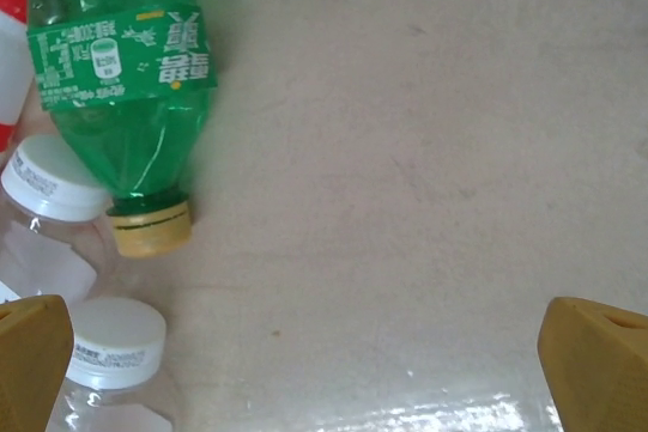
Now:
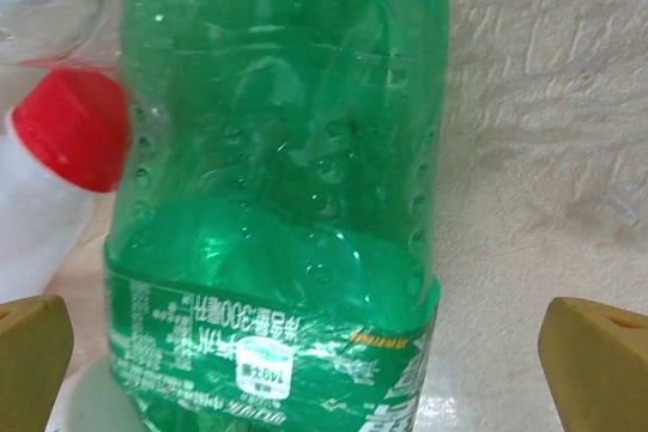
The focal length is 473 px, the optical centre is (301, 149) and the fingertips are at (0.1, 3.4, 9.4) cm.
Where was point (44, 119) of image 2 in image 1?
out of view
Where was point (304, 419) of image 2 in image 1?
[133, 84]
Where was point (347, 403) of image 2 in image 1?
[148, 62]
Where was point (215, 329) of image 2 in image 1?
[79, 45]
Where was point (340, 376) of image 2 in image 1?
[139, 44]
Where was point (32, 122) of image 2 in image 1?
out of view
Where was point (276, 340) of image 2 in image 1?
[107, 37]
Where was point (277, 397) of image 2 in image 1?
[116, 74]
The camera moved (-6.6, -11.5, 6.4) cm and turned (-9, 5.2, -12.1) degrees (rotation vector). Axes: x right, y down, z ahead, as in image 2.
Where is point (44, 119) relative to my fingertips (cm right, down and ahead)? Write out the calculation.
Same point in image 1: out of view, so can't triangulate
Estimated depth ≈ 10.3 cm
Right of the camera = (x - centre x) × depth / focal length = (44 - 301) × 10.3 / 473 = -5.6 cm
Down from the camera = (y - centre y) × depth / focal length = (119 - 149) × 10.3 / 473 = -0.7 cm
Offset = (right, down, depth) - fingertips = (-5.6, -0.7, 10.3) - (0.1, 3.4, 9.4) = (-5.7, -4.1, 0.9) cm
If I closed now, would that point be between the fingertips? no
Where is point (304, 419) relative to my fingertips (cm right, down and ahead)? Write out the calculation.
Same point in image 1: (133, 84)
Lens distortion: small
Without the rotation = (133, 84) rotated by (9, -5.2, 12.1) degrees = (102, -39)
Disparity in y = -39 - 419 = -458 px
Pixels from centre = -39 - 149 = -188 px
Depth = (focal length × move down - pixels from centre × move ahead) / disparity = (473 × (-11.5) - (-188) × 6.4) / (-458) = (-5439.5 - (-1203.2)) / (-458) = -4236.3 / (-458) = 9.2 cm
Right of the camera = (x - centre x) × depth / focal length = (304 - 301) × 9.2 / 473 = 0.1 cm
Down from the camera = (y - centre y) × depth / focal length = (419 - 149) × 9.2 / 473 = 5.3 cm
Offset = (right, down, depth) - fingertips = (0.1, 5.3, 9.2) - (0.1, 3.4, 9.4) = (0.0, 1.9, -0.2) cm
If I closed now, would that point be between the fingertips? maybe
